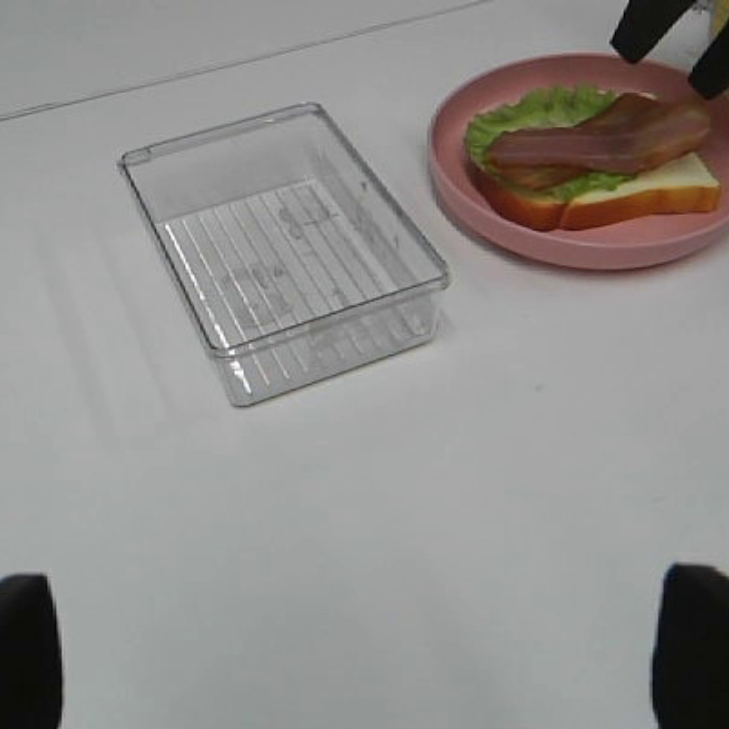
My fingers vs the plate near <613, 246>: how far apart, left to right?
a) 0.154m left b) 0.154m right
b
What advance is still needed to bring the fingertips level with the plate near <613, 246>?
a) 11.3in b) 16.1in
b
